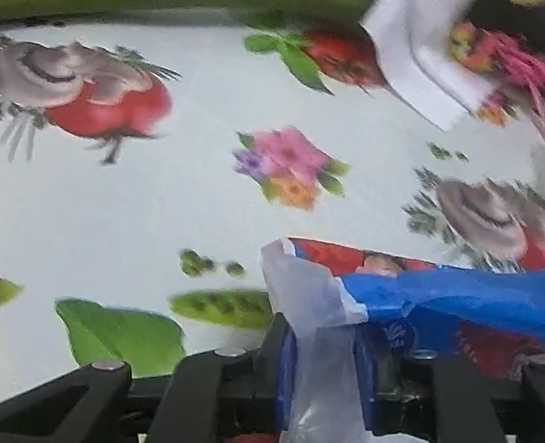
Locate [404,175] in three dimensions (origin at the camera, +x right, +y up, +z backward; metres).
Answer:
(0.071, 0.025, -0.295)

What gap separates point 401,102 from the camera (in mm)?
341

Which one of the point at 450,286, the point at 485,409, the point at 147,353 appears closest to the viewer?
the point at 485,409

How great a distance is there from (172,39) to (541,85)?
0.29 m

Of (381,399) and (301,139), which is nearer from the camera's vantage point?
(381,399)

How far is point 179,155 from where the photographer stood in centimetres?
25.8

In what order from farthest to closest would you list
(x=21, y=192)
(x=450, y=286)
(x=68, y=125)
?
(x=68, y=125), (x=21, y=192), (x=450, y=286)

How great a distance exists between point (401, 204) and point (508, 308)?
5.83 inches

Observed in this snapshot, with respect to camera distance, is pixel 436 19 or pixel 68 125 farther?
pixel 436 19

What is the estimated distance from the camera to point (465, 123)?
34.9 cm

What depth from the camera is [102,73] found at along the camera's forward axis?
279 mm

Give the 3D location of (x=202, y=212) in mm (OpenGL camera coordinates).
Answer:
(-30, 4, -240)

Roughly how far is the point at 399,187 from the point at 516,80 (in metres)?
0.19

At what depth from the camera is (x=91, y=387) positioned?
0.09 metres

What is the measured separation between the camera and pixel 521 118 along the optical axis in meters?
0.38

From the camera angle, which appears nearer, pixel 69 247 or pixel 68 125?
pixel 69 247

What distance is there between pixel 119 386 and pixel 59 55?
239 millimetres

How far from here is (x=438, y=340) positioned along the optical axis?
139 mm

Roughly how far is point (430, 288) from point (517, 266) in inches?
6.30

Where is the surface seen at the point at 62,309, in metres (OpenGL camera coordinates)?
(-0.077, -0.032, -0.192)

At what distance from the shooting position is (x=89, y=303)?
197mm

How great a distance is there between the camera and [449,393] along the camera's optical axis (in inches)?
3.48
